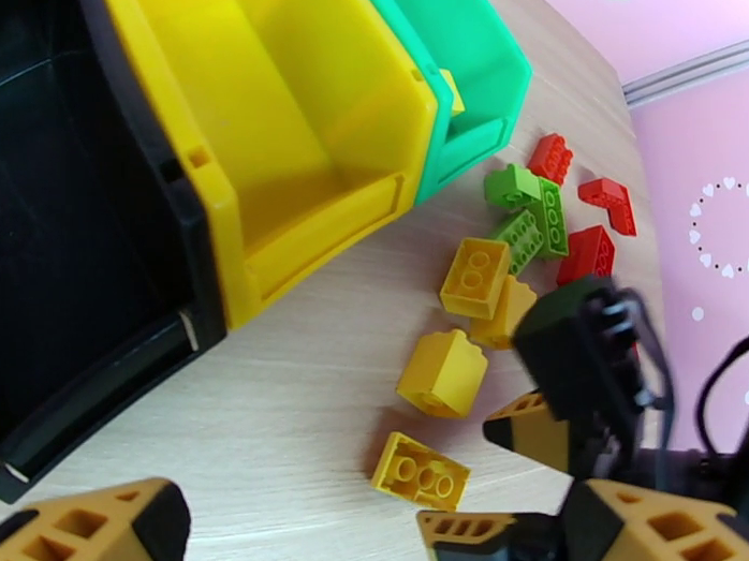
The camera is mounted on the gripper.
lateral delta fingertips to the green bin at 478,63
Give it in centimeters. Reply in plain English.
The lateral offset of the green bin at 478,63 from the gripper fingertips is 7.1cm right.
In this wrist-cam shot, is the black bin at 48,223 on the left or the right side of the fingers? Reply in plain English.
To grasp the black bin at 48,223, the jaws have to slide left.
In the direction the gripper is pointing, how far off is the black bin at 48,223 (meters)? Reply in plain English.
The fingertips would draw level with the black bin at 48,223 after a forward move of 0.094m.
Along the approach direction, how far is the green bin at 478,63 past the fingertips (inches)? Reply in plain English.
Along the gripper's pointing direction, the green bin at 478,63 lies ahead of the fingertips by 10.3in.
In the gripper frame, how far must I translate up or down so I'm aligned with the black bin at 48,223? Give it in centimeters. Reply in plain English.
The TCP, moving up or down in gripper coordinates to center on the black bin at 48,223, needs to go 3.9cm up.
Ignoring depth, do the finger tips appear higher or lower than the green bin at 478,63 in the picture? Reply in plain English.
In the picture, the finger tips appear lower than the green bin at 478,63.
